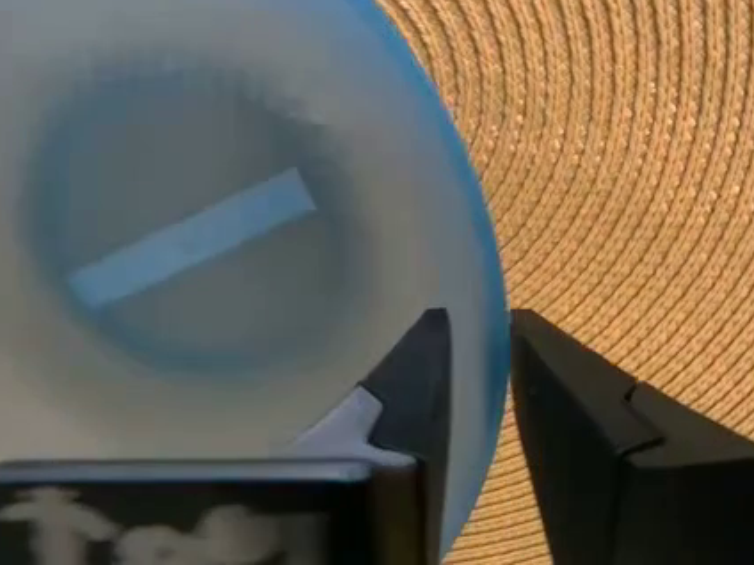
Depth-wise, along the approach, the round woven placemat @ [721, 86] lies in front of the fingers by 5.0 cm.
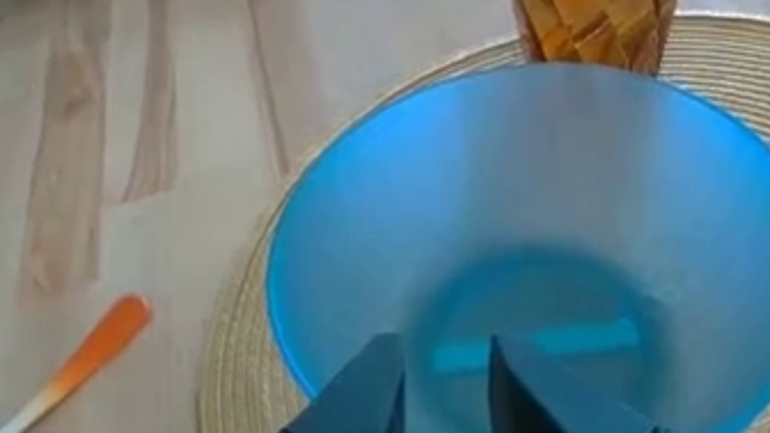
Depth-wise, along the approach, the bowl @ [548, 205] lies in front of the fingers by 20.4 cm.
